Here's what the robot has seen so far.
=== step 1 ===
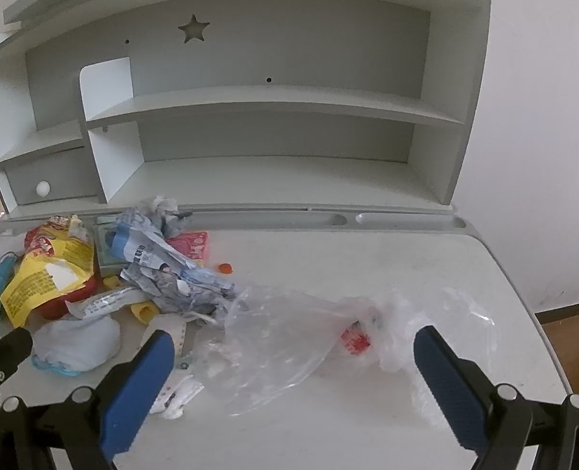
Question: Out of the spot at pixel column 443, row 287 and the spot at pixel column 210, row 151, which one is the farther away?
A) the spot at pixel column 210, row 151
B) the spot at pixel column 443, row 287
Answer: A)

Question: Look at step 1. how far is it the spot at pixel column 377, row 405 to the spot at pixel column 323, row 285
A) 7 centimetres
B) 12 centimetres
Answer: B)

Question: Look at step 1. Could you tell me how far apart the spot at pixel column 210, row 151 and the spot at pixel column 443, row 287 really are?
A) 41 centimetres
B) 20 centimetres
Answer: A)

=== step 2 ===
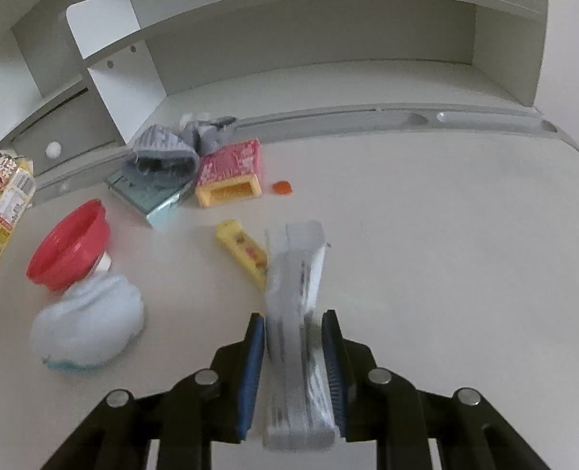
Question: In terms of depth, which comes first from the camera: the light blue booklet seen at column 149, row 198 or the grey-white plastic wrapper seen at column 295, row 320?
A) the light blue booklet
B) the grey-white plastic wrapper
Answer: B)

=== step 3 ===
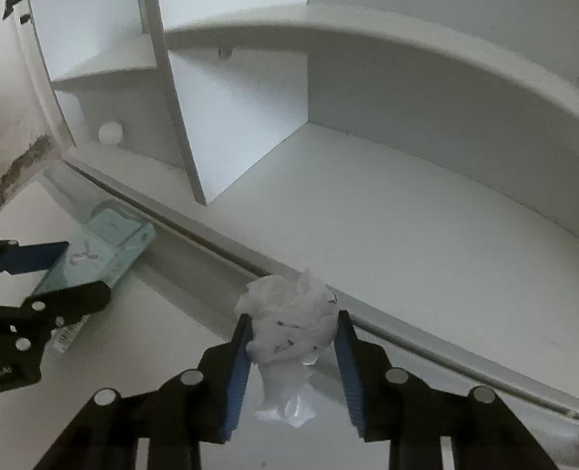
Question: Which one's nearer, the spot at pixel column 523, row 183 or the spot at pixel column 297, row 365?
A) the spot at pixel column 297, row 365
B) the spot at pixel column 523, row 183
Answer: A)

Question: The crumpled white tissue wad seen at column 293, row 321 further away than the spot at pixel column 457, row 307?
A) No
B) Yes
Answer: A)

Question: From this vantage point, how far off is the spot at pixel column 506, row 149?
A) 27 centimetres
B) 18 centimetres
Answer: B)

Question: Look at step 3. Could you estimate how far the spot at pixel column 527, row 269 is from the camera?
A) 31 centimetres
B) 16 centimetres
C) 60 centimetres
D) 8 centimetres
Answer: B)

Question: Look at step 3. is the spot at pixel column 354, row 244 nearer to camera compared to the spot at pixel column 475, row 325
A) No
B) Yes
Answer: A)

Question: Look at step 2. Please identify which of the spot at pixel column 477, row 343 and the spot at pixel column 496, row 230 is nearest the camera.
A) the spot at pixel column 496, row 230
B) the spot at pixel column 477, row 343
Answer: B)

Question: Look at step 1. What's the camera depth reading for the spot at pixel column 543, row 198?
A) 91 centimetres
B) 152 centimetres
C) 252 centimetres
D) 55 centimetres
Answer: D)

